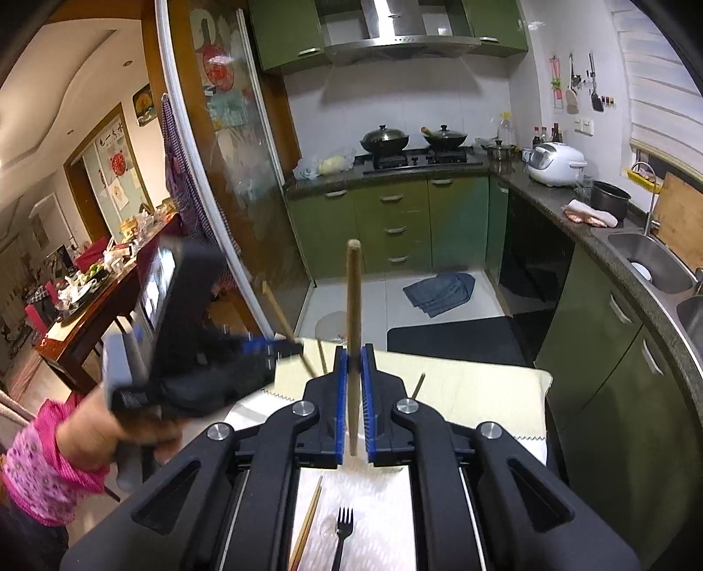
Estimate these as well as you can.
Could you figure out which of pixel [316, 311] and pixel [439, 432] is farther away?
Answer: pixel [316, 311]
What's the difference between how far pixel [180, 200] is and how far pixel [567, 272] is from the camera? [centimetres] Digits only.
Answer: 25.4
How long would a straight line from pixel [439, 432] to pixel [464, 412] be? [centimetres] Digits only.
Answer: 43.3
